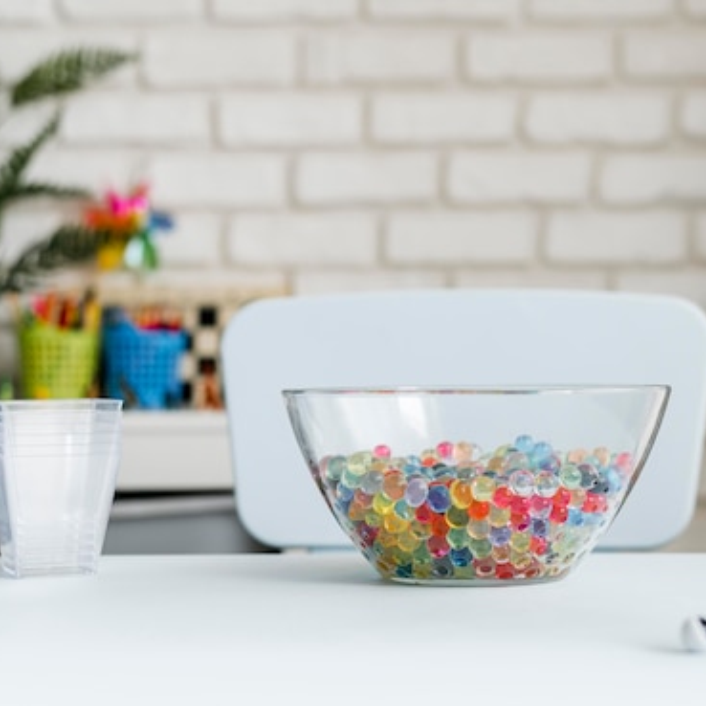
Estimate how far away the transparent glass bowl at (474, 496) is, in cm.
135.7
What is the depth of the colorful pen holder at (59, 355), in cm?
293.1
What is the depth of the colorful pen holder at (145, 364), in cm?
297.5
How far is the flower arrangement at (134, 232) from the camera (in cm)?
306.6
